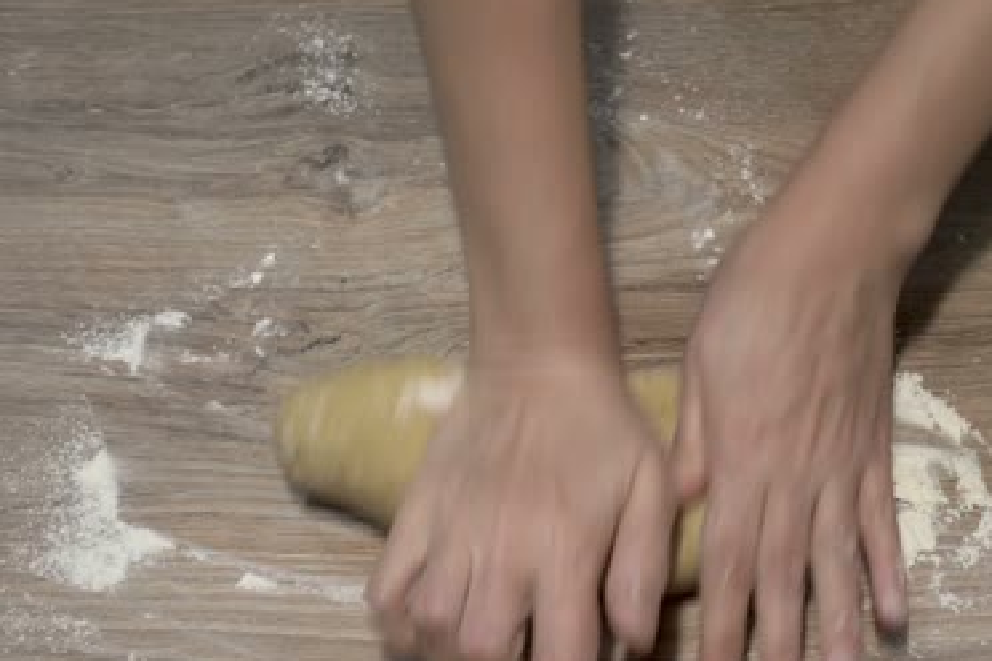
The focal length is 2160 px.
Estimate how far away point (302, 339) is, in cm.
81.7
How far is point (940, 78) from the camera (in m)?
0.771
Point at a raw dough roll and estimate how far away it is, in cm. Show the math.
Position in the image: (393, 433)
Opposite edges: (281, 422), (697, 507)
Size in the image = sqrt((697 - 281)^2 + (507 - 422)^2) = 425 px
Physical size ≈ 15.0 cm
Distance from the camera = focal length * physical size / size in the image = 2160 * 15.0 / 425 = 76.2 cm
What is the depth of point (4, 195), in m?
0.846
